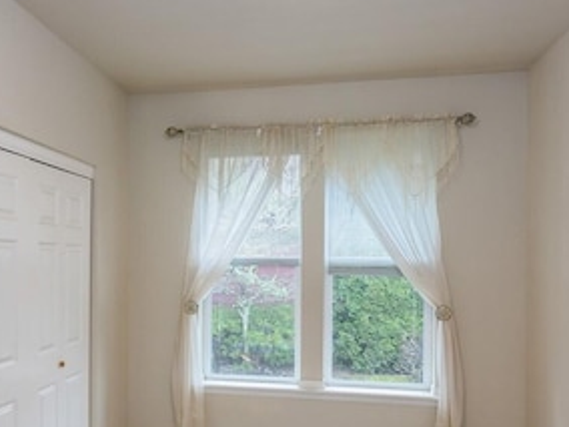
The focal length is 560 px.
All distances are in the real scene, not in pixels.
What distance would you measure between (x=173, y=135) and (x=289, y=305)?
4.73ft

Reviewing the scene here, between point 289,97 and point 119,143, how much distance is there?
3.95 ft

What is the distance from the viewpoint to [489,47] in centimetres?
337

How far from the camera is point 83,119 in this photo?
3200 mm

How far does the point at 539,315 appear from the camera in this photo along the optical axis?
3.43 m

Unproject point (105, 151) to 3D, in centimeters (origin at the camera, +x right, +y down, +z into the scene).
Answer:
(-117, -39, 351)

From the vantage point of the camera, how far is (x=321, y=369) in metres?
3.74

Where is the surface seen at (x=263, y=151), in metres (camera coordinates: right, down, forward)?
(-0.17, -0.41, 3.83)

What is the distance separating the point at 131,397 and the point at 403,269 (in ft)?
6.86

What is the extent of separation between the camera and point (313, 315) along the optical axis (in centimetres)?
378

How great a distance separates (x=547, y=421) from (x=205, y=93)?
2942mm

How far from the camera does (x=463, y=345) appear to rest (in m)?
3.67

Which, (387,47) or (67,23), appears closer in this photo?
(67,23)

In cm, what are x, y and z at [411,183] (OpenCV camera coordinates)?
(78, -18, 374)

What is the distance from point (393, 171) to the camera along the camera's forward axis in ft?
12.3

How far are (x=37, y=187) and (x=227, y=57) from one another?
4.45ft

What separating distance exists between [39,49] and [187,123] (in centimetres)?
136

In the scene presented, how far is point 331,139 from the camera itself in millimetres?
3839

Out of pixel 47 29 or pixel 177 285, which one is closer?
pixel 47 29

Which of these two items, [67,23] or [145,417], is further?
[145,417]

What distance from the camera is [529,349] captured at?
11.8 feet
